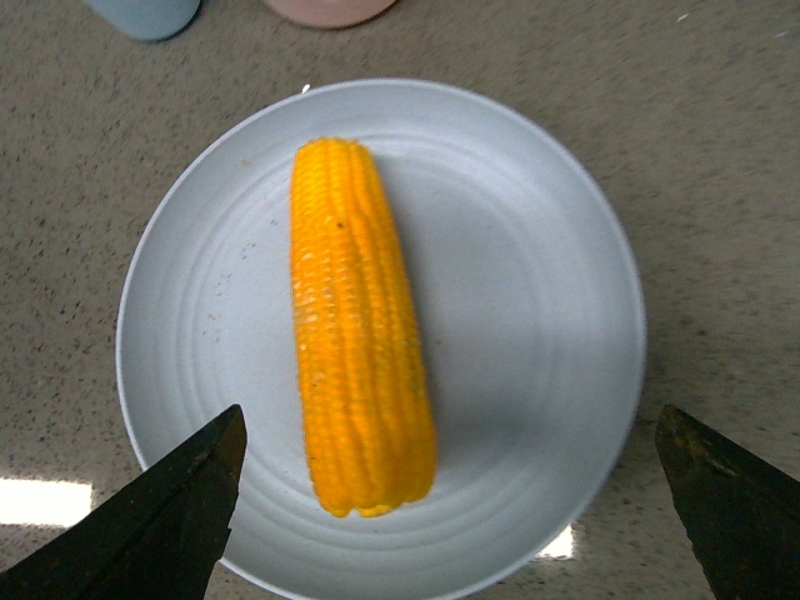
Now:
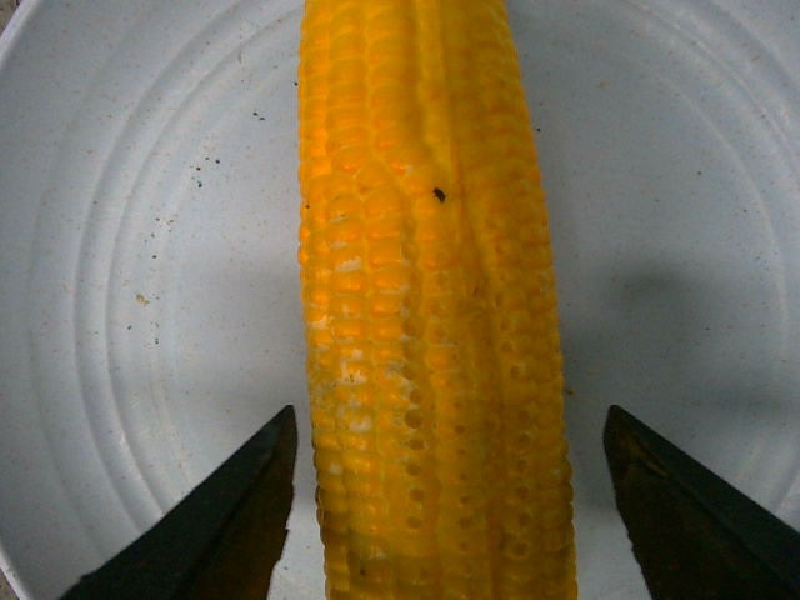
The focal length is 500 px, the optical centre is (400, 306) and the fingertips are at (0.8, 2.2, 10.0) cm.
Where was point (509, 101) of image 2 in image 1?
[369, 190]
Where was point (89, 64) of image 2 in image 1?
[198, 203]
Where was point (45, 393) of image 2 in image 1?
[159, 366]
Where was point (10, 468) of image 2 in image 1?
[139, 401]
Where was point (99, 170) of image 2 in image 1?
[196, 252]
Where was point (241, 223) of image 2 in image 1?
[264, 273]
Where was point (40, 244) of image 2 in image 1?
[165, 288]
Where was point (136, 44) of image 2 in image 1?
[220, 194]
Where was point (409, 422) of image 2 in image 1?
[330, 311]
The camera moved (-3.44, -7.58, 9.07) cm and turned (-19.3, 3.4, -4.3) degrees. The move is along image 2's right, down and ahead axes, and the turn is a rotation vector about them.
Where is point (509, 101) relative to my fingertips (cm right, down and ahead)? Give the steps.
Match in image 1: (369, 190)
Lens distortion: small
With the camera's turn undone = (369, 190) rotated by (19.3, -3.4, 4.3) degrees = (349, -16)
Disparity in x = 349 − 509 = -160 px
Pixels from centre = 349 − 400 = -51 px
Depth = (focal length × move right − pixels from centre × move ahead) ÷ disparity = (500 × (-3.44) − (-51) × 9.07) ÷ (-160) = (-1720 − (-462.57)) ÷ (-160) = -1257.43 ÷ (-160) = 7.9 cm
Right of the camera = (x − centre x) × depth ÷ focal length = (509 − 400) × 7.9 ÷ 500 = 1.7 cm
Down from the camera = (y − centre y) × depth ÷ focal length = (101 − 306) × 7.9 ÷ 500 = -3.2 cm
From the fingertips = (right, down, depth) − fingertips = (1.7, -3.2, 7.9) − (0.8, 2.2, 10.0) = (0.9, -5.4, -2.1) cm
Between the fingers? no
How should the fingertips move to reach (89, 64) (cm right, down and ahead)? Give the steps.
Match in image 1: (198, 203)
Lens distortion: small
With the camera's turn undone = (198, 203) rotated by (19.3, -3.4, 4.3) degrees = (146, -20)
Disparity in y = -20 − 64 = -84 px
Pixels from centre = -20 − 306 = -326 px
Depth = (focal length × move down − pixels from centre × move ahead) ÷ disparity = (500 × (-7.58) − (-326) × 9.07) ÷ (-84) = (-3790 − (-2956.82)) ÷ (-84) = -833.18 ÷ (-84) = 9.9 cm
Right of the camera = (x − centre x) × depth ÷ focal length = (89 − 400) × 9.9 ÷ 500 = -6.2 cm
Down from the camera = (y − centre y) × depth ÷ focal length = (64 − 306) × 9.9 ÷ 500 = -4.8 cm
From the fingertips = (right, down, depth) − fingertips = (-6.2, -4.8, 9.9) − (0.8, 2.2, 10.0) = (-7.0, -7.0, -0.1) cm
Between the fingers? no
